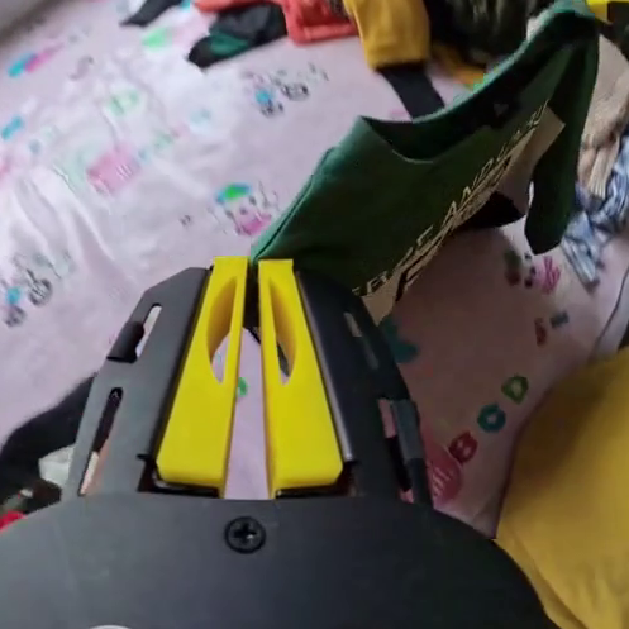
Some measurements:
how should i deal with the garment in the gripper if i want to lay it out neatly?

lower it gently onto a clear patch, let go, then smooth out the sleeves and body.

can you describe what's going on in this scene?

a black gripper with yellow fingers is holding a piece of clothing above a pale pink surface printed with little colorful pictures and letters. more clothes in different colors are scattered around the edges, and the view is a bit blurry.

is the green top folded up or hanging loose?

hanging loose, not folded

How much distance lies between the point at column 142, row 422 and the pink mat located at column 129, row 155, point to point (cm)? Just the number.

78.6

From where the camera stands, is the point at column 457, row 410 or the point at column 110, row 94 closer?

point at column 457, row 410

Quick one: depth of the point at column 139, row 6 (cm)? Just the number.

78.5

